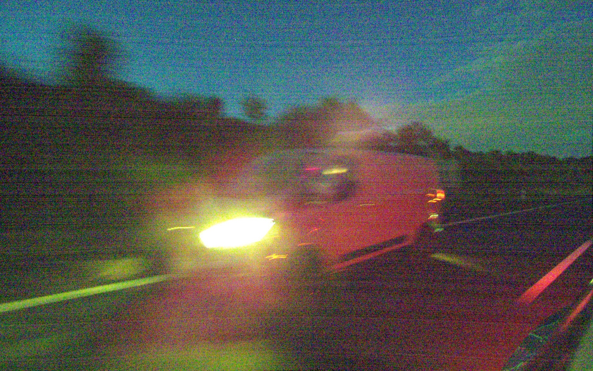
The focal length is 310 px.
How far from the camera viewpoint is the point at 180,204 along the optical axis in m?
11.5

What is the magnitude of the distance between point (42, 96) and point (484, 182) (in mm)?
43005

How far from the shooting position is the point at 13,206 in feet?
30.3

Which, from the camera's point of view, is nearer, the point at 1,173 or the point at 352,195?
the point at 352,195

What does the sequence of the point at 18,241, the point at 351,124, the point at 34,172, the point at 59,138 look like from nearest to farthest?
the point at 18,241
the point at 34,172
the point at 59,138
the point at 351,124

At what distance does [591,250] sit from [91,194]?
1472 centimetres

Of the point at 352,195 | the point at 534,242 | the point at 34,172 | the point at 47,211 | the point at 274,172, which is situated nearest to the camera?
the point at 352,195

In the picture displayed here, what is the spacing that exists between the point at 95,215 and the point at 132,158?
17.5 ft

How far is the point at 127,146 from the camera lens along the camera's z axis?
15272mm

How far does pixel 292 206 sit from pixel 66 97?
14842 millimetres

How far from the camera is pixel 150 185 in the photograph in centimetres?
1297

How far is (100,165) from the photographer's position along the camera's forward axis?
12996 millimetres

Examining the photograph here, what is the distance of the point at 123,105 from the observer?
15014 millimetres

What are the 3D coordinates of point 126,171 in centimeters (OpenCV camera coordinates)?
(-711, -42, 1311)

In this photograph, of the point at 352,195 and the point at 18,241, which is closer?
the point at 352,195

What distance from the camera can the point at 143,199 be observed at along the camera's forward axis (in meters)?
11.8

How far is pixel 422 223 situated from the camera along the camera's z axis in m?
5.23

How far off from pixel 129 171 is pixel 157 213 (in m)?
3.63

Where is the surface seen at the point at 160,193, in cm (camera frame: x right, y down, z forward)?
(-553, 44, 1281)

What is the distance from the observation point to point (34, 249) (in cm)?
627

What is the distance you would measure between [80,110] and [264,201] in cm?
1399

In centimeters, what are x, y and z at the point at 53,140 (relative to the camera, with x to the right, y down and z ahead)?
(-1000, -167, 1285)

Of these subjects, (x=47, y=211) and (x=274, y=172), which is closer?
(x=274, y=172)
